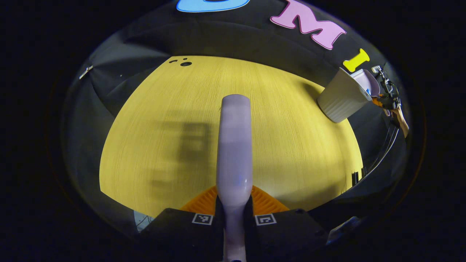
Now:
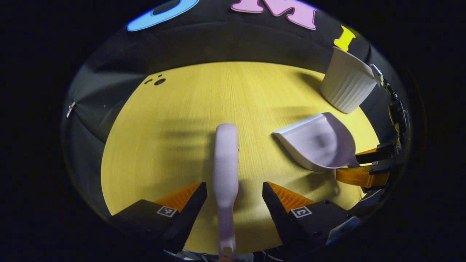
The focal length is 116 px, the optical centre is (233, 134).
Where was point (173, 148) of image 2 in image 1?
[201, 122]
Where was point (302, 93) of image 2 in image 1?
[304, 100]
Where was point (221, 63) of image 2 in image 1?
[241, 60]
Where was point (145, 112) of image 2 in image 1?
[168, 87]
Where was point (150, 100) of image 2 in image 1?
[172, 78]
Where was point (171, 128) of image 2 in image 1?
[199, 106]
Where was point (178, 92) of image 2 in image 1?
[203, 76]
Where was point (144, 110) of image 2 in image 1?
[166, 85]
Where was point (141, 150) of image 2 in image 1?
[163, 121]
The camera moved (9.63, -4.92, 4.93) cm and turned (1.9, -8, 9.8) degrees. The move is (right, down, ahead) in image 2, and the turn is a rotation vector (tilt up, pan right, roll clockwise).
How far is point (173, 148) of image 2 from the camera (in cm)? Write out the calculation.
Match in image 1: (201, 122)
Lens distortion: too large to triangulate
Estimated depth ~ 24.4 cm
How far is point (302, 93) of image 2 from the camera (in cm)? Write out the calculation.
Match in image 1: (304, 100)
Lens distortion: too large to triangulate
Estimated depth ~ 36.3 cm
